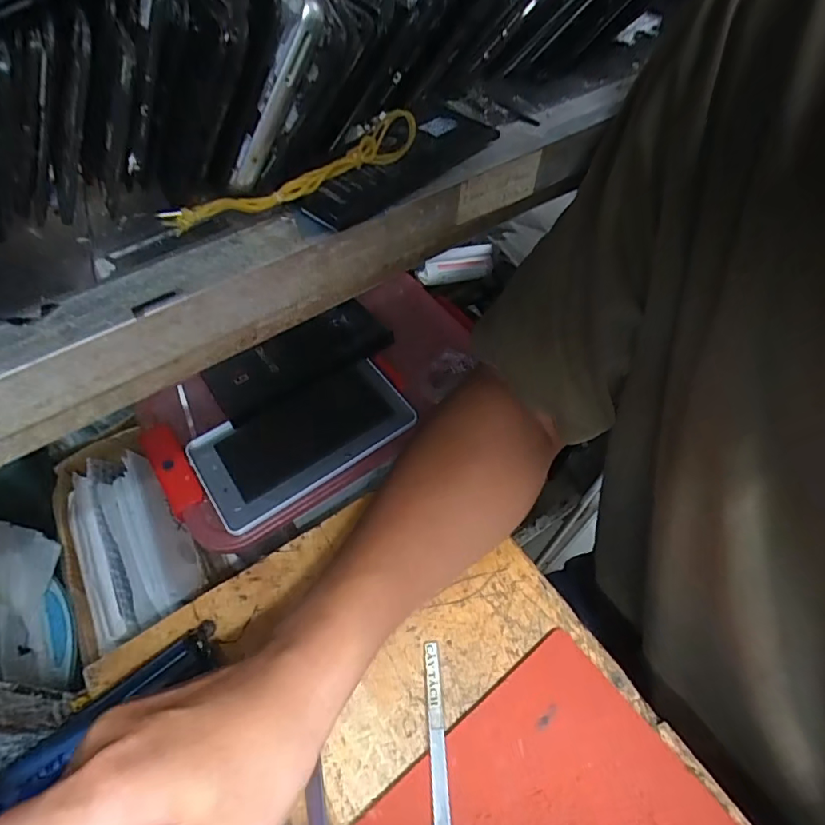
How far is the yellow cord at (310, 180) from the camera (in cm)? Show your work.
Edges: (175, 232), (416, 126)
True span ≈ 10.8 cm
Span in the image = √((416 − 175)² + (232 − 126)²) = 263 px
Focal length ≈ 510 px
Depth = focal length × true span ÷ span in the image = 510 × 10.8 ÷ 263 = 20.9 cm
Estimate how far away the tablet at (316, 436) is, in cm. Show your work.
Edges: (205, 494), (390, 381)
True span ≈ 19.0 cm
Span in the image = √((390 − 205)² + (494 − 381)²) = 217 px
Depth = focal length × true span ÷ span in the image = 510 × 19.0 ÷ 217 = 44.7 cm
